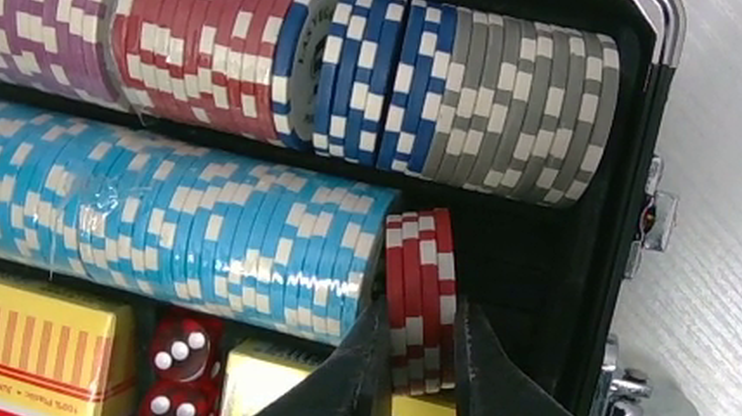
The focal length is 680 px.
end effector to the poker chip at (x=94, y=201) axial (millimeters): 24
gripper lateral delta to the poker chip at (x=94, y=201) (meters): left by 0.08
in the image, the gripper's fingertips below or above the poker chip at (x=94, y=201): below
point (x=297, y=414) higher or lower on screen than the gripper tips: lower
